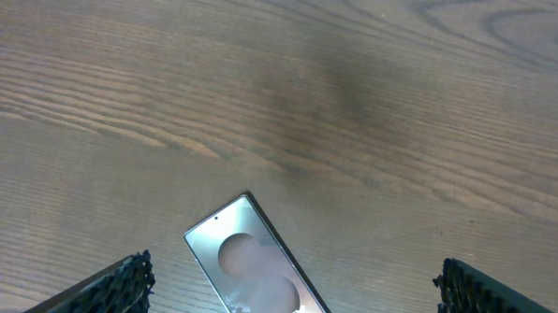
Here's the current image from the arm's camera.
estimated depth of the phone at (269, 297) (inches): 11.9
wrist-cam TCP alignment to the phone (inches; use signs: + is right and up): [-1.3, -6.9]
